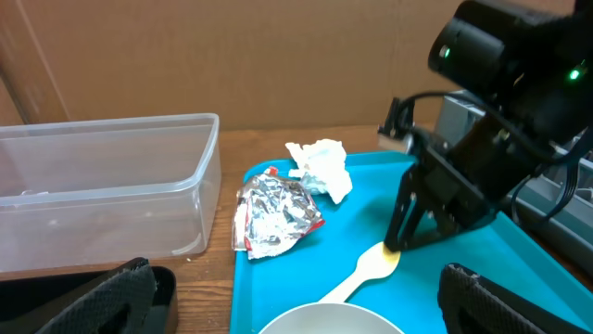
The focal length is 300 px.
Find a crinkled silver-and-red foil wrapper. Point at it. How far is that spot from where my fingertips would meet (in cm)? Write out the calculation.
Where the fingertips would meet: pixel (295, 274), depth ≈ 9.5 cm
Crinkled silver-and-red foil wrapper: pixel (276, 218), depth ≈ 31.9 cm
Ahead = object depth - fingertip depth = 31.9 - 9.5 = 22.4 cm
Right of the fingertips ≈ -2.2 cm
Down from the fingertips ≈ 1.9 cm
Straight-line distance = √(ahead² + right² + down²) = √(22.4² + (-2.2)² + 1.9²) = 22.6 cm
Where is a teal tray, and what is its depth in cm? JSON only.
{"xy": [283, 282], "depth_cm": 29.0}
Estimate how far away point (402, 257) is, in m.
0.31
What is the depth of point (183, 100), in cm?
59.5
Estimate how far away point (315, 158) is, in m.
0.40
